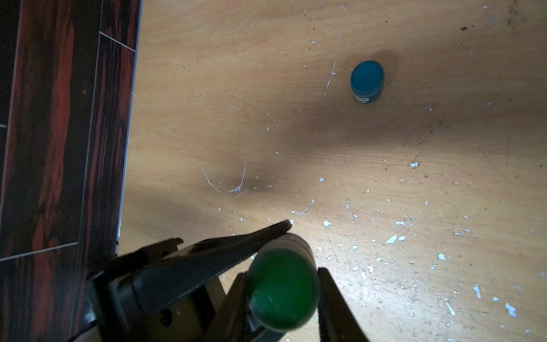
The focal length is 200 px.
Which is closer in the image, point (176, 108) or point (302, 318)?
point (302, 318)

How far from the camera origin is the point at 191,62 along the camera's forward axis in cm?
38.4

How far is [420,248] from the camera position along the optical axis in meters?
0.213

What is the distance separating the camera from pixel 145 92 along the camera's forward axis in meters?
0.443

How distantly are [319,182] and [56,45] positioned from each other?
56.8 cm

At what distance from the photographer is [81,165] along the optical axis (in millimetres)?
463

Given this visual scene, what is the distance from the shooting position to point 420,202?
0.214 meters

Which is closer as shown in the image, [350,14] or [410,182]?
[410,182]

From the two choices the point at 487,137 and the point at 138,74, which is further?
the point at 138,74

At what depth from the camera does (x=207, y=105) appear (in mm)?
359

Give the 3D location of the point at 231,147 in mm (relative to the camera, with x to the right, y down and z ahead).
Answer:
(-68, -36, 330)

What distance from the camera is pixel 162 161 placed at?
0.411 meters

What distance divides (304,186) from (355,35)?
0.191m

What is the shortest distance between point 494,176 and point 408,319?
0.532ft

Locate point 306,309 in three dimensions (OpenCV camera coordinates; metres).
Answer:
(0.013, 0.052, 0.082)

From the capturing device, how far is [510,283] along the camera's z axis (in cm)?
18.2

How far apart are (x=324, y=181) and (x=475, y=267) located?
164 millimetres
